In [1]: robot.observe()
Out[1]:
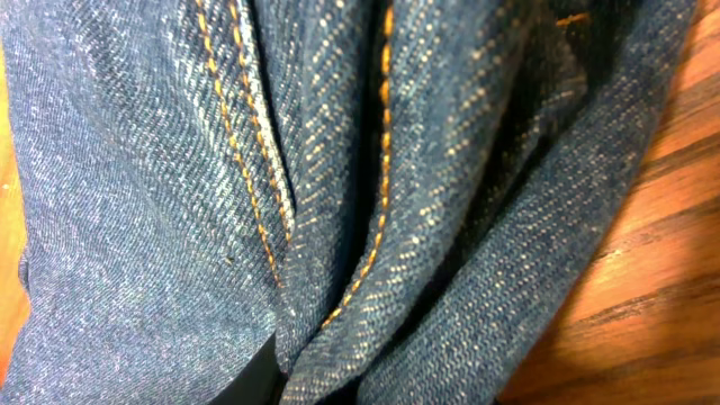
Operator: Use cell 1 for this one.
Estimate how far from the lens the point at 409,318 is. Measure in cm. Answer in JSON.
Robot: {"estimate_cm": 7.6}
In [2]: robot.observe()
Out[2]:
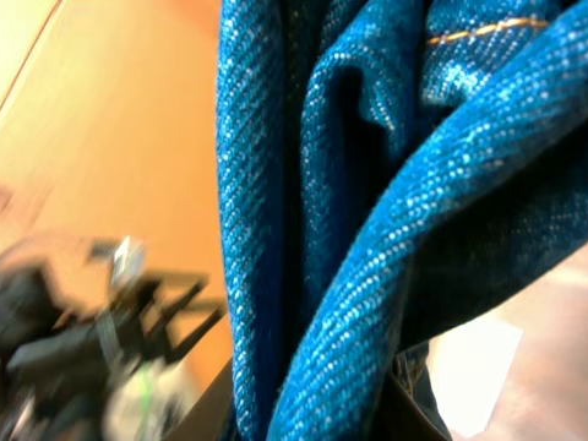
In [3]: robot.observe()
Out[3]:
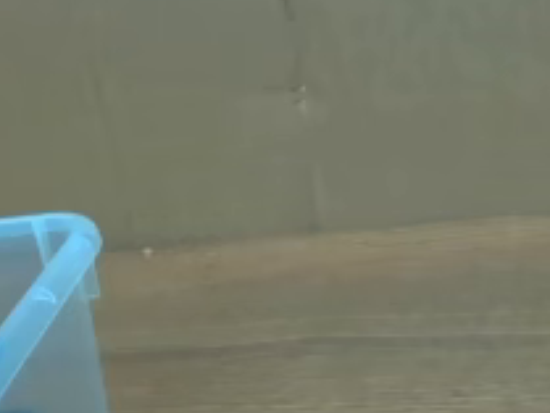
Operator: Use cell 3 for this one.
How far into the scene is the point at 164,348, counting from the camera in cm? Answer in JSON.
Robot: {"estimate_cm": 52.5}
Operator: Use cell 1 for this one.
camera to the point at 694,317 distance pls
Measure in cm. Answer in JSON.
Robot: {"estimate_cm": 6.8}
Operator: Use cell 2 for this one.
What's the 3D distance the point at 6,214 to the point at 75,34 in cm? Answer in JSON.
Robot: {"estimate_cm": 40.0}
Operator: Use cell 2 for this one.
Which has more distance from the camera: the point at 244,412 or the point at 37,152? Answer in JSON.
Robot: {"estimate": "point at 37,152"}
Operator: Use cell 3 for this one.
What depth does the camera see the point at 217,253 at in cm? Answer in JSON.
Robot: {"estimate_cm": 64.3}
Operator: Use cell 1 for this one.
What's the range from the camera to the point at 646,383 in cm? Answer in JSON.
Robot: {"estimate_cm": 7.3}
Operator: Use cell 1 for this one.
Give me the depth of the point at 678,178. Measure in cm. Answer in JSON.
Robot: {"estimate_cm": 6.8}
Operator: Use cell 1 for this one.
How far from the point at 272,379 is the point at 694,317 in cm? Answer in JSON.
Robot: {"estimate_cm": 7.9}
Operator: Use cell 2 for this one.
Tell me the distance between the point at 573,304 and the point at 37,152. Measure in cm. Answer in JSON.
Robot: {"estimate_cm": 97.3}
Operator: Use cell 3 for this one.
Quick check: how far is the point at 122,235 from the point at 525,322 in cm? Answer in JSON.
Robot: {"estimate_cm": 33.5}
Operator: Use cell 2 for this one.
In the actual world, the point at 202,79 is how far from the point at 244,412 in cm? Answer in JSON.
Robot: {"estimate_cm": 96.7}
